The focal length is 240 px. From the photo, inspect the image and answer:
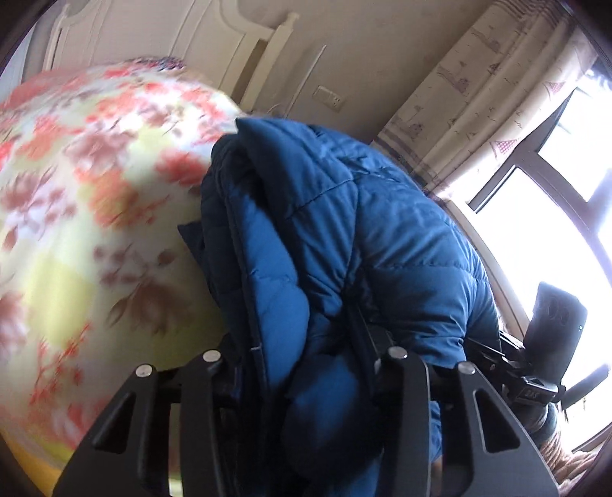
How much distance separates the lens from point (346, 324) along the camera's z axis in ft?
0.348

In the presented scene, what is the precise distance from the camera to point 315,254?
0.108m

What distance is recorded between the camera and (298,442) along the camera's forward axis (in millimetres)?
67

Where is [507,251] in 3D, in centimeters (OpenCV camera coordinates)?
(102.1, 0.2, 86.8)

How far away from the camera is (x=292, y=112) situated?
42.94 inches

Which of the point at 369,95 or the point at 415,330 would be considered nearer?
the point at 415,330

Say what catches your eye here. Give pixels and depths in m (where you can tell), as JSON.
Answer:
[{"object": "floral bed", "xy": [76, 229]}, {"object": "blue puffer jacket", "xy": [383, 245], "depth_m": 0.113}]

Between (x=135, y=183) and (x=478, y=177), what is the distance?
0.933 metres

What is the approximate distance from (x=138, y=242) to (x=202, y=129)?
0.256 metres

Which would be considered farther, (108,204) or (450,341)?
(108,204)

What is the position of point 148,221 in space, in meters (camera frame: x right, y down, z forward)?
(-0.144, -0.027, 0.182)

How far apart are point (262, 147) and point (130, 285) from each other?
0.453 ft

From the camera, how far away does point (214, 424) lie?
0.046m

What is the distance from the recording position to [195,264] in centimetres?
18.4

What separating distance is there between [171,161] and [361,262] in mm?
259

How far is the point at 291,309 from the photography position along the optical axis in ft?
0.314

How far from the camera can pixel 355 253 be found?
113 millimetres

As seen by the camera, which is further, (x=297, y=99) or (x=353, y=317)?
(x=297, y=99)
